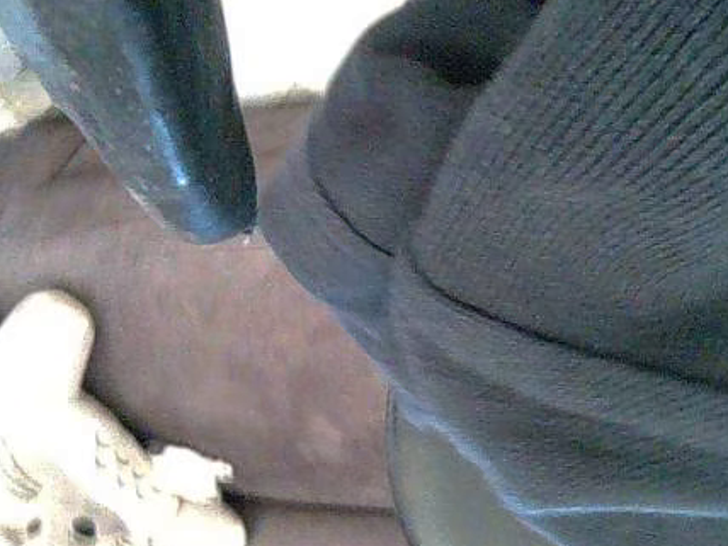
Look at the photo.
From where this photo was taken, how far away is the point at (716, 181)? 64 mm
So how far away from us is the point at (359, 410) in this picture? 744 mm
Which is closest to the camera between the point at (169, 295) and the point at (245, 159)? the point at (245, 159)
